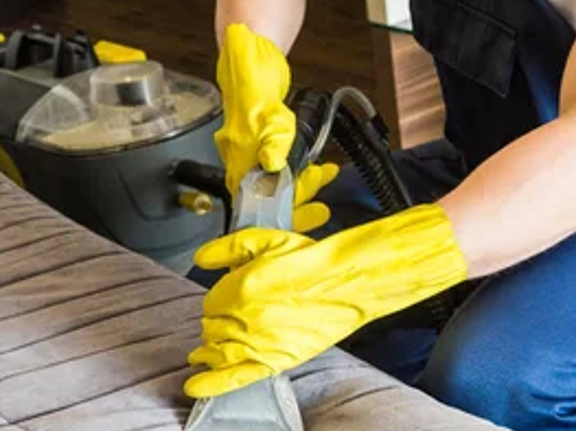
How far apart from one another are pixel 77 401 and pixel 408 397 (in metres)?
0.30

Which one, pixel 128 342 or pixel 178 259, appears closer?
pixel 128 342

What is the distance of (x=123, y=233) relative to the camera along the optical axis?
7.71 ft

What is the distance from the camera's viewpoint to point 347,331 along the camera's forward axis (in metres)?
1.42

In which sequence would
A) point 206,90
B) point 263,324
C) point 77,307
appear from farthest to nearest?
point 206,90
point 77,307
point 263,324

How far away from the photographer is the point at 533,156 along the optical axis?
1.41 m

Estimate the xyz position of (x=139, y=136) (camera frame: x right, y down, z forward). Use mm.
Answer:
(-219, -116, 2283)

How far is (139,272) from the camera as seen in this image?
5.55ft

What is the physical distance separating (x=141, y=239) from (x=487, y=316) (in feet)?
3.10

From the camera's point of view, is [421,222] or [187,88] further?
[187,88]

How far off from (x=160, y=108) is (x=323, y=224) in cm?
65

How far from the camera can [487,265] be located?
56.0 inches

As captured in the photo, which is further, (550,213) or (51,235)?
(51,235)

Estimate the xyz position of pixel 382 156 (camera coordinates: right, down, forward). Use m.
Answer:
(0.10, -0.06, 1.64)

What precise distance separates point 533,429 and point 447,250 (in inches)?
9.3

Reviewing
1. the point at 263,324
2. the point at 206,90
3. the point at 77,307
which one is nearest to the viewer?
the point at 263,324

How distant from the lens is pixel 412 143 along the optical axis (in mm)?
2597

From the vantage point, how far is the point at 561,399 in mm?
1485

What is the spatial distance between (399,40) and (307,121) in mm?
898

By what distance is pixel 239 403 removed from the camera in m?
1.38

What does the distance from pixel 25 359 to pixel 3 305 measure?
0.14m

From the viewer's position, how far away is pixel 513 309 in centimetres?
151

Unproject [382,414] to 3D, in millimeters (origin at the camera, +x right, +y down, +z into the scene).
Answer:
(80, 171, 1351)
